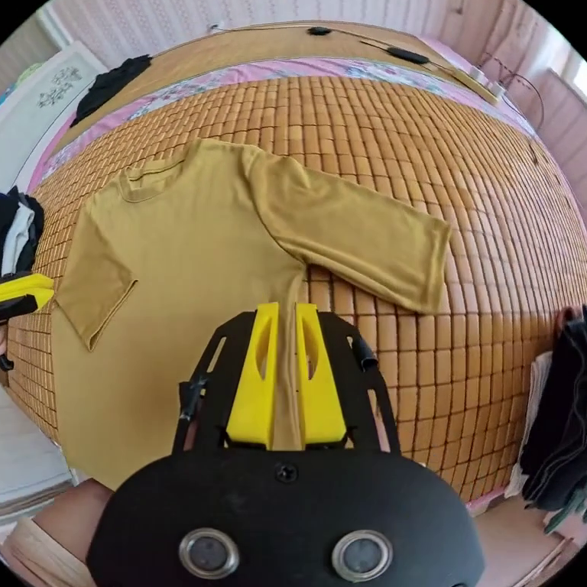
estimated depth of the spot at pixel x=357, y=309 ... 20.9 cm
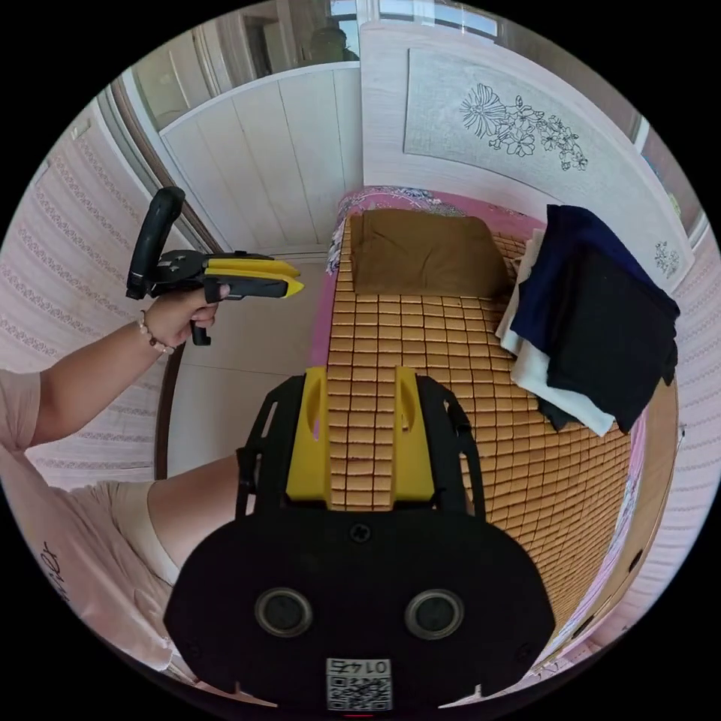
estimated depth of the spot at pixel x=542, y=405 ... 18.9 cm
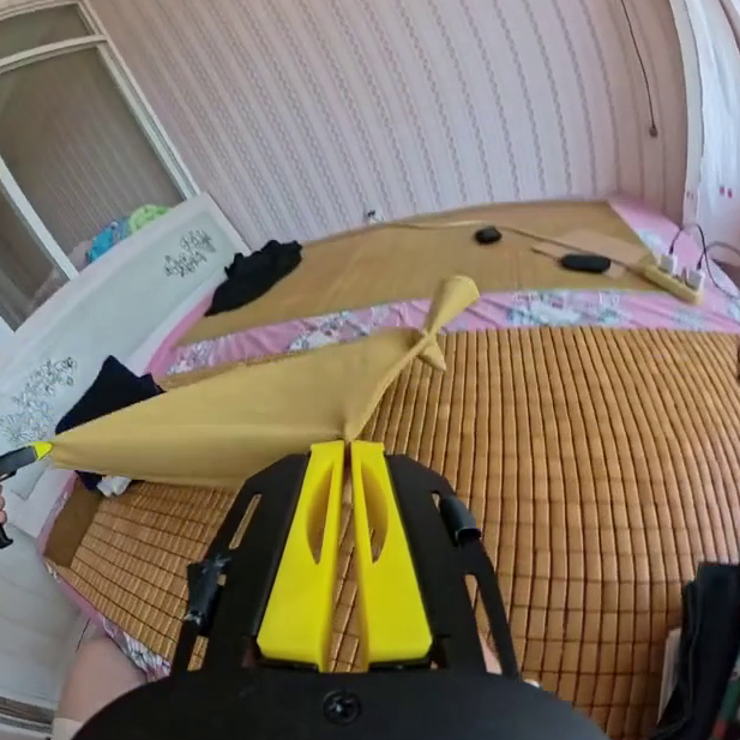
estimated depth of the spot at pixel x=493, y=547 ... 37.0 cm
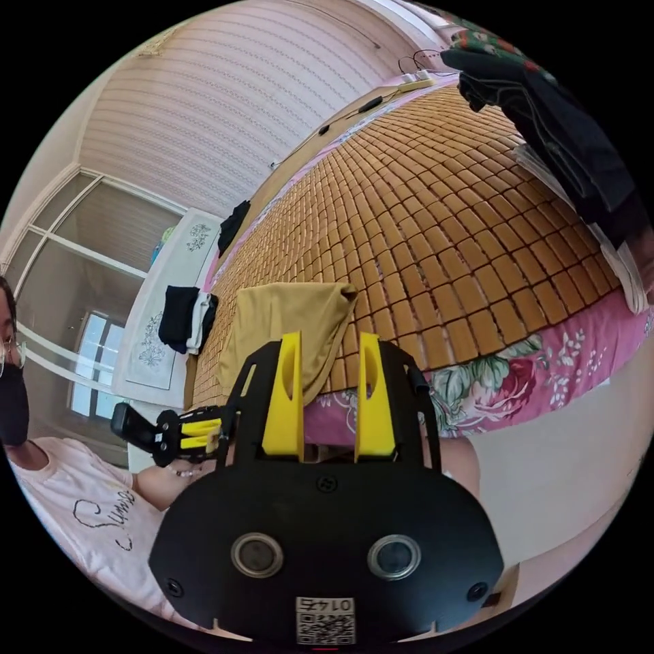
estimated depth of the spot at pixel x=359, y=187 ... 30.3 cm
